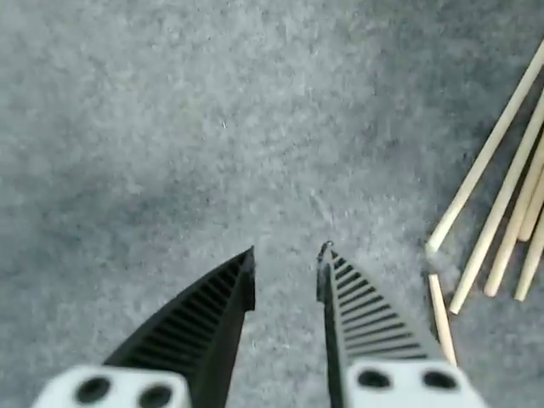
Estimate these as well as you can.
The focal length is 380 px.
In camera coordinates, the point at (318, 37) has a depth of 21.9 centimeters.
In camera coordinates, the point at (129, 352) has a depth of 8.4 centimeters.
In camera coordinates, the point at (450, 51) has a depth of 20.8 centimeters.
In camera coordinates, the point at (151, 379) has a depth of 7.3 centimeters.
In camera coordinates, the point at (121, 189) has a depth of 22.8 centimeters.
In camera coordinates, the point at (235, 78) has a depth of 22.3 centimeters.
